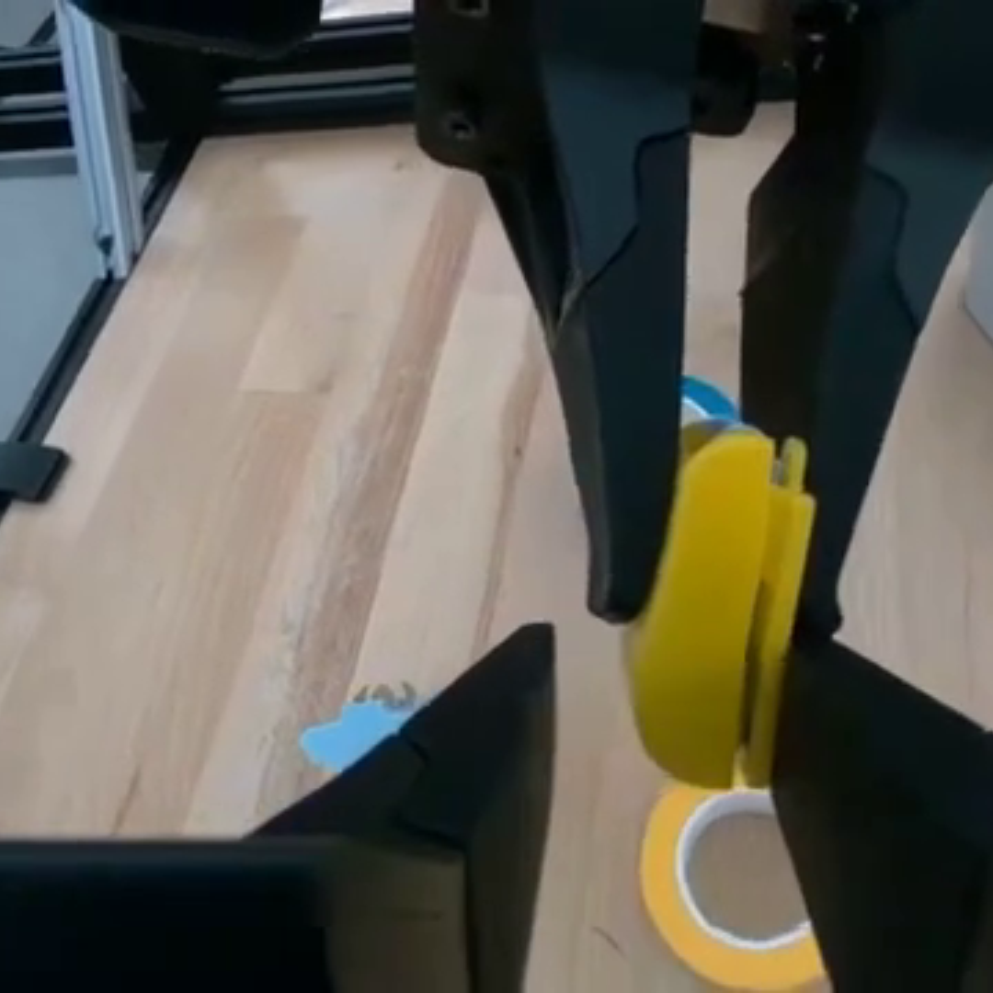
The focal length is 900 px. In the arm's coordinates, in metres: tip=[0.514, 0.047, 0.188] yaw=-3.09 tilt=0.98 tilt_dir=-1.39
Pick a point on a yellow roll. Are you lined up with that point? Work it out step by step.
Yellow roll: at (729, 884)
Going straight down, the gripper lands at: (654, 653)
Offset right in the image: about 0.003 m
Offset up in the image: about 0.010 m, ignoring height (the point only appears below the landing spot because of the viewpoint)
Image right, in the arm's axes = (cos(yaw), sin(yaw)) = (cos(-3.09), sin(-3.09)) = (-0.999, -0.052)
Image up, in the arm's axes = (-sin(yaw), cos(yaw)) = (0.052, -0.999)
Move = offset right * image right + offset up * image up = 0.003 * (-0.999, -0.052) + 0.010 * (0.052, -0.999) = (-0.002, -0.010) m
New position = tip + move = (0.514, 0.047) + (-0.002, -0.010) = (0.512, 0.037) m
Distance to move = sqrt((-0.002)^2 + (-0.010)^2) = 0.010 m
Lined up (within 0.02 m)? 0.010 < 0.02, so yes
